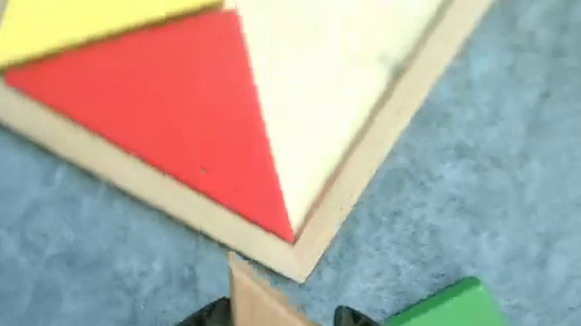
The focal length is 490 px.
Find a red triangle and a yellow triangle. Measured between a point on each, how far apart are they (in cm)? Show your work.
Red triangle: at (166, 89), depth ≈ 14.0 cm
Yellow triangle: at (62, 7), depth ≈ 13.2 cm
Difference in the image plane ≈ 3.3 cm
Depth difference = 14.0 - 13.2 = 0.8 cm
Total distance = √(difference in the image plane² + depth difference²) = √(3.3² + 0.8²) = 3.4 cm
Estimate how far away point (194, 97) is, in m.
0.140
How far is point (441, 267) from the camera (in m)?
0.169
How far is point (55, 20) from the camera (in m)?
0.133
